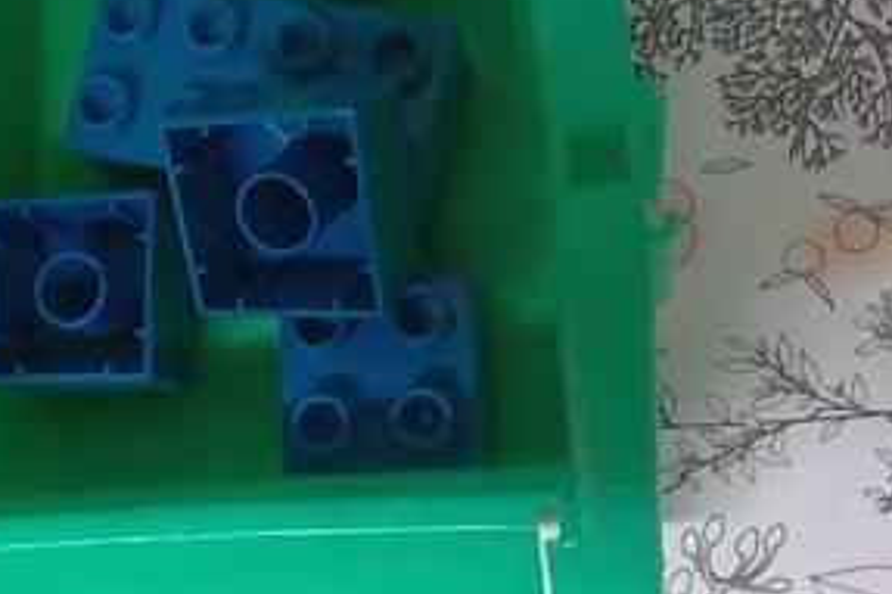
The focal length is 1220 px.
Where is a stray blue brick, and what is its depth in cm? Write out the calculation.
Pixel: (380, 396)
Edge pixels: (283, 379), (482, 369)
Apparent size = sqrt((482 - 283)^2 + (379 - 369)^2) = 199 px
Actual size: about 3.2 cm
Distance = focal length * actual size / apparent size = 1220 * 3.2 / 199 = 19.6 cm
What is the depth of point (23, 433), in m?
0.22
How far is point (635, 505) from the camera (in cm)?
15.1
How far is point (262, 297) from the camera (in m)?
0.19
